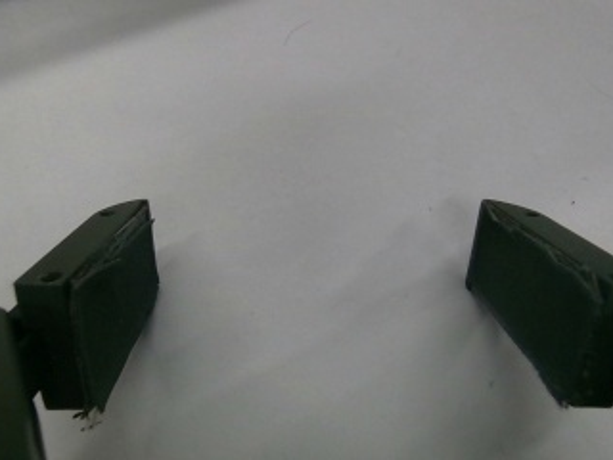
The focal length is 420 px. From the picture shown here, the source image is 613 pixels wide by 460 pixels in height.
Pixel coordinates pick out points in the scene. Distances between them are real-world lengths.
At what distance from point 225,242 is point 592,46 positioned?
144 millimetres

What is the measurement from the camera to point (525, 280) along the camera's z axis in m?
0.080

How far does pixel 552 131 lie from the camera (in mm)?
132

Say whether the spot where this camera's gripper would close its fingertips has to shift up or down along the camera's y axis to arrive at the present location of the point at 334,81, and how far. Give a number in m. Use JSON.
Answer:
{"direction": "up", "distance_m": 0.044}

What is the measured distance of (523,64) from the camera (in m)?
0.143

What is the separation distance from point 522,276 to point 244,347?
0.062 meters

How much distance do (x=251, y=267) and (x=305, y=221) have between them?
0.064ft

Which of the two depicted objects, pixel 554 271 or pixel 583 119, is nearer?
pixel 554 271

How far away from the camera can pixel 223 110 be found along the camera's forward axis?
0.130 metres

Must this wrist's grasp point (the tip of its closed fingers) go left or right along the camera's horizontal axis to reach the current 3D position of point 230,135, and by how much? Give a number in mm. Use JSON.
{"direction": "left", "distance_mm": 23}

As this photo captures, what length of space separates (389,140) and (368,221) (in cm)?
2.9

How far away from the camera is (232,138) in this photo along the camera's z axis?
125 millimetres

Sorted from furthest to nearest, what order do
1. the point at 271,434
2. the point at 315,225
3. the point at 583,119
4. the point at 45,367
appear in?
the point at 583,119, the point at 315,225, the point at 271,434, the point at 45,367

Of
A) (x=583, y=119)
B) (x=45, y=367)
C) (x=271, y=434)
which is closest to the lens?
(x=45, y=367)

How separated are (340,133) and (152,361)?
0.083 meters

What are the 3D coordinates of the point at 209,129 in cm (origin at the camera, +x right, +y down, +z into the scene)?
(-3.0, -3.1, 12.6)

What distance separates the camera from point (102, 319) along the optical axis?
6.8 centimetres

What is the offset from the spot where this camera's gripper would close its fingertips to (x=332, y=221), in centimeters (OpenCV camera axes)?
(0.7, 0.2, 0.7)

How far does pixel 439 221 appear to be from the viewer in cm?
11.6

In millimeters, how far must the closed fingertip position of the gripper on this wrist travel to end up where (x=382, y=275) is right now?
26

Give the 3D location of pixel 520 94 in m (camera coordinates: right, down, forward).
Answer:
(0.069, -0.044, 0.138)

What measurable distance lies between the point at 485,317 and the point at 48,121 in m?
0.138

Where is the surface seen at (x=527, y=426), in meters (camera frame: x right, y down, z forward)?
(0.049, 0.044, 0.095)

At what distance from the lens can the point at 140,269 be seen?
0.281ft

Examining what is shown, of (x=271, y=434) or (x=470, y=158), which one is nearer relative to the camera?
(x=271, y=434)

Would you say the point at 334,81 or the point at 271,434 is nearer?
the point at 271,434

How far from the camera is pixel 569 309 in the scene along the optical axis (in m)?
0.070
